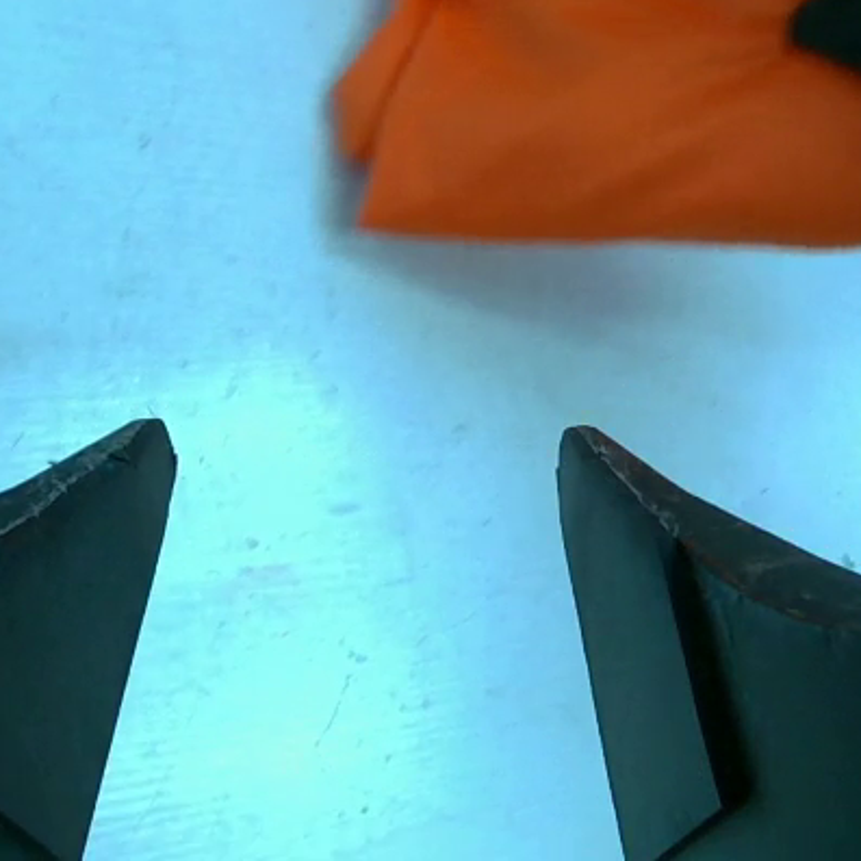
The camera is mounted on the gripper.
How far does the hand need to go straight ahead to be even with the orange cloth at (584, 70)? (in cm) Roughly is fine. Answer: 17
